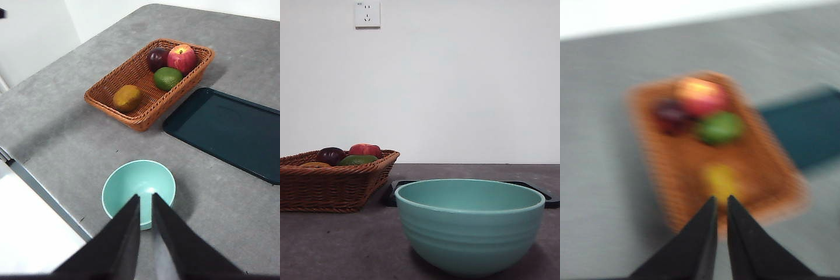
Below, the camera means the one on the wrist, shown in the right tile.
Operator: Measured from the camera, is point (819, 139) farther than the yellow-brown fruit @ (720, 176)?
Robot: yes
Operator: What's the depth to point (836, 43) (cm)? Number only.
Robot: 72.8
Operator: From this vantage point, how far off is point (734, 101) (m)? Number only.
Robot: 0.503
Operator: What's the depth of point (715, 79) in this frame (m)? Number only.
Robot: 0.523
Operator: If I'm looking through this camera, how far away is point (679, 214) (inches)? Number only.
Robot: 13.9
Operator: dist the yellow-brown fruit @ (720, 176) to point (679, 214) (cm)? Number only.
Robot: 8.0
